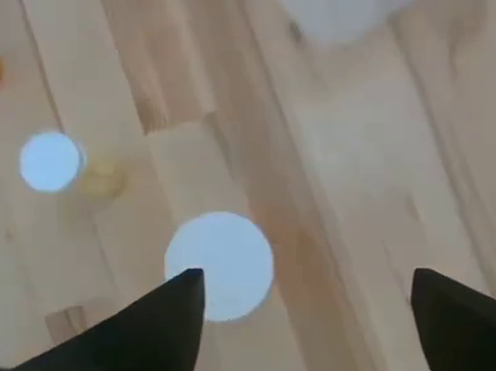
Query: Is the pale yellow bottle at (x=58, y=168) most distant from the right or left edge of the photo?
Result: Right.
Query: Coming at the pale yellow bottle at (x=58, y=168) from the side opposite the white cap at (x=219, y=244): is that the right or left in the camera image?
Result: Left.
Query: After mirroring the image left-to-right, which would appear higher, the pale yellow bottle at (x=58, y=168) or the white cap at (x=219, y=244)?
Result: The pale yellow bottle.
